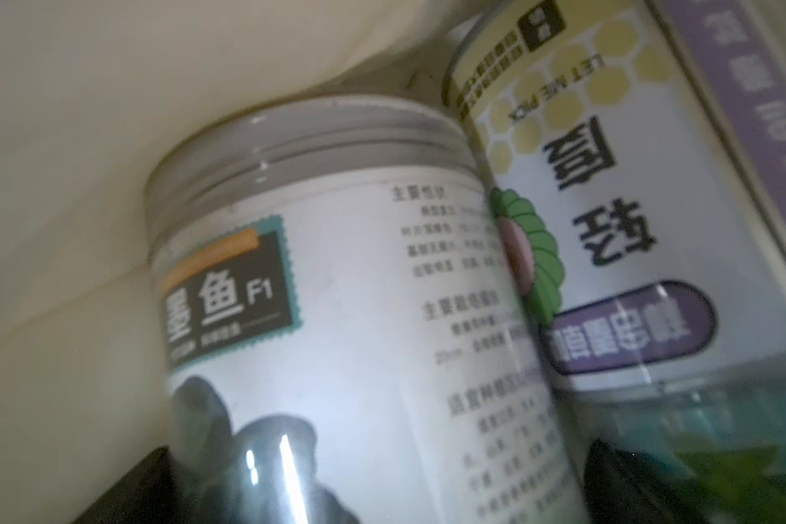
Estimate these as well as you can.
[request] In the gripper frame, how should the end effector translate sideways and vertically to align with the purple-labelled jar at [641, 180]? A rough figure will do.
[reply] Right: 0.05 m, up: 0.06 m
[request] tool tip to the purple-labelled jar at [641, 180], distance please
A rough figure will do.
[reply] About 0.08 m
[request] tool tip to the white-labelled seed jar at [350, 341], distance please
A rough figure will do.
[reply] About 0.04 m
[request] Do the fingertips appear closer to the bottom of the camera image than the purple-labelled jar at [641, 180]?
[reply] Yes
